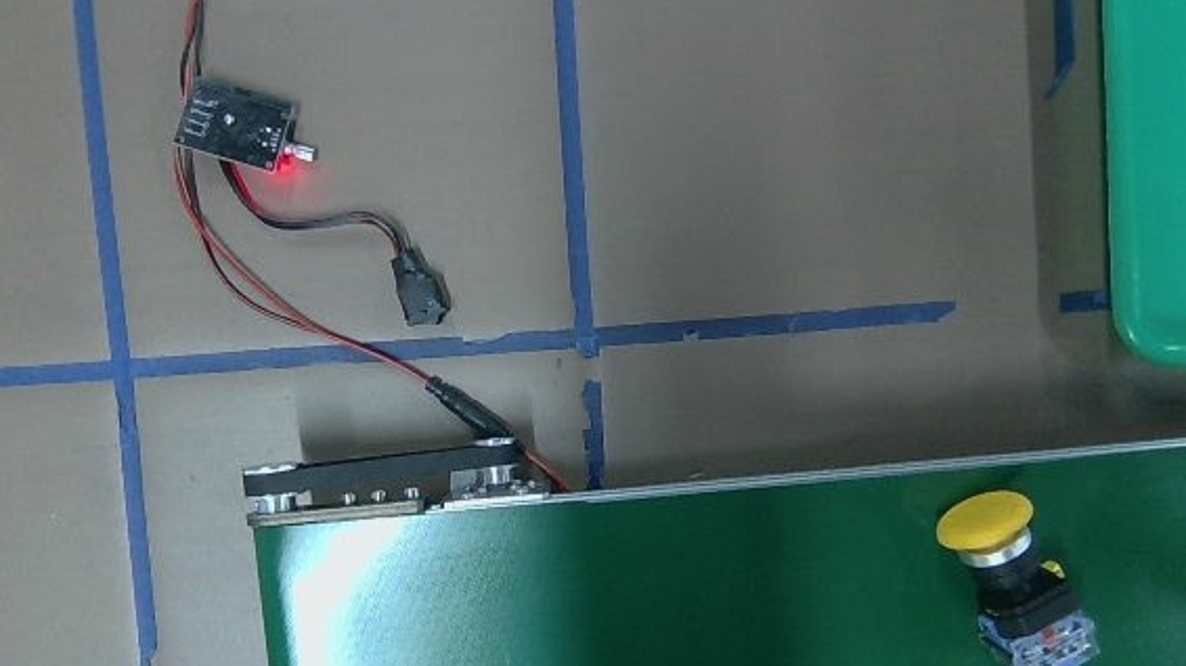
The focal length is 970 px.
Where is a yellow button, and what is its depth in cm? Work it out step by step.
Pixel: (983, 524)
Edge pixels: (984, 493), (984, 551)
Size in pixels = 551 − 493 = 58 px
True size ≈ 2.6 cm
Depth = focal length × true size ÷ size in pixels = 970 × 2.6 ÷ 58 = 43.5 cm
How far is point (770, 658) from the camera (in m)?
0.431
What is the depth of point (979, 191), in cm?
48.2
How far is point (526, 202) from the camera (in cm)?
48.8
